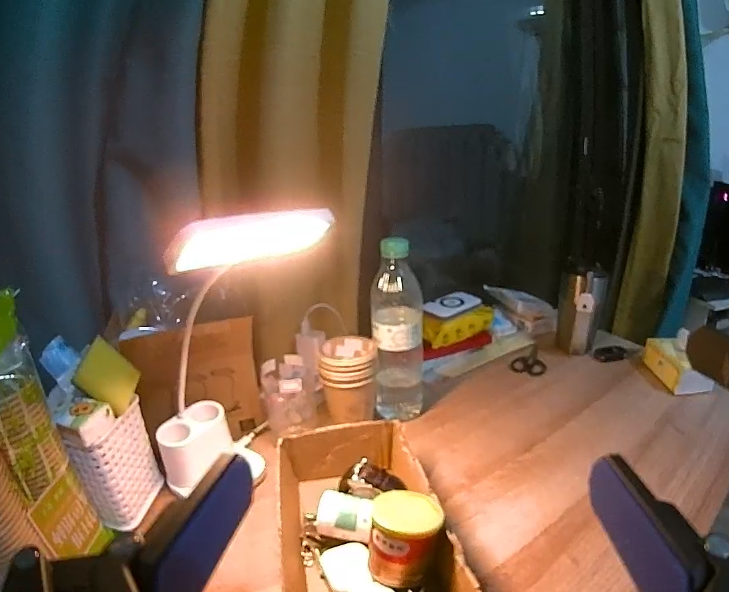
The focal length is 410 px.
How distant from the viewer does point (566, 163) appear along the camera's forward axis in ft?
3.893

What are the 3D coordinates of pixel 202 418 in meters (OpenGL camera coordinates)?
(-0.191, -0.135, -0.436)

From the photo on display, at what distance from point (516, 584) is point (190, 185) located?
1.820 feet

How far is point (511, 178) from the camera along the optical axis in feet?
3.878

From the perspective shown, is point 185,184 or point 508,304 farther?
point 508,304

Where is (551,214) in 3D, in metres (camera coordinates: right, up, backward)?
(0.625, 0.293, -1.281)

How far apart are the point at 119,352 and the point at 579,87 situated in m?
1.368

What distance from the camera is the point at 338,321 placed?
64.9cm

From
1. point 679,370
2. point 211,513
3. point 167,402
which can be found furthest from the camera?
point 679,370

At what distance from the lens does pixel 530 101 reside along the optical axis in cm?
124.1

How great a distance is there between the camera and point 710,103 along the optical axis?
1310 mm

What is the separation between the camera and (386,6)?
1.646 feet

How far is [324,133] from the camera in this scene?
0.559m

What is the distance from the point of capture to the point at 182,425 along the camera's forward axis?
0.407 m

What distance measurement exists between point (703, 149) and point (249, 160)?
4.129 feet

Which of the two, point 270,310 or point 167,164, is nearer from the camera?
point 167,164

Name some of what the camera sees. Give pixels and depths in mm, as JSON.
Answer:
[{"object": "lit desk lamp", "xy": [250, 240], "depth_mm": 286}, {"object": "white pill bottle", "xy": [344, 513], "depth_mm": 322}, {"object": "white basket", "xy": [112, 473], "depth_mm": 315}, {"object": "red can", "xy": [407, 536], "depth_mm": 251}, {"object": "tissue box", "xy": [674, 367], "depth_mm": 510}, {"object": "watch", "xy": [372, 480], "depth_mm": 334}]

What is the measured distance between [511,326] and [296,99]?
54.7 cm
